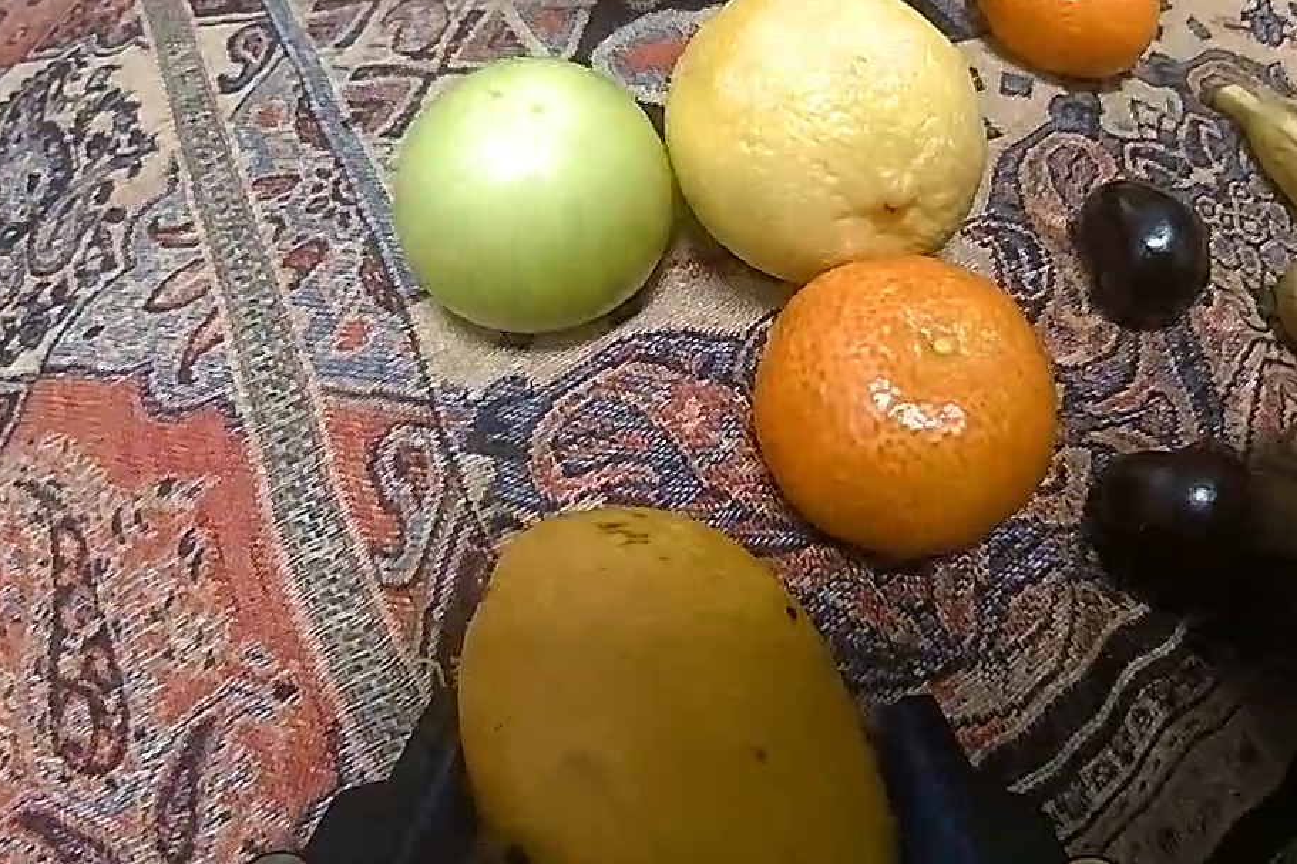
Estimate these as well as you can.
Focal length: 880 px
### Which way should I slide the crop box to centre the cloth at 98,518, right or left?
left

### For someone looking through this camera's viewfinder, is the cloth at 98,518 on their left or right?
left

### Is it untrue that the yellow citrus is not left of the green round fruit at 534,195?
no

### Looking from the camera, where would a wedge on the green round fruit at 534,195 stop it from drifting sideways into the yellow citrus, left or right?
right

